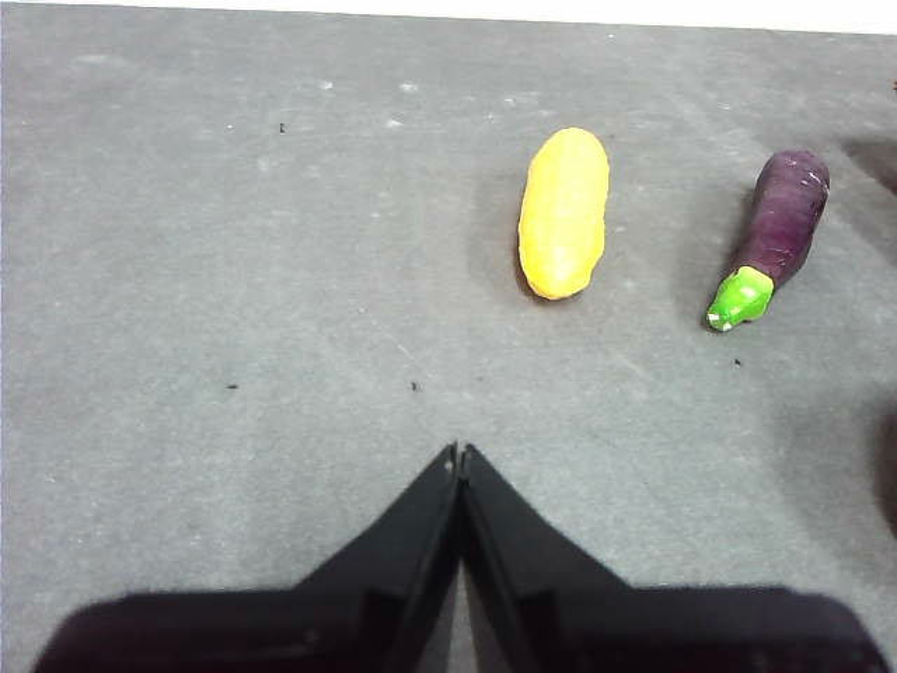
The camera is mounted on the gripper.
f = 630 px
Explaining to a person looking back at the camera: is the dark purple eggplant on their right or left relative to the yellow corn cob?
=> left
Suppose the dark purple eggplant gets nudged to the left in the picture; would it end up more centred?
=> yes
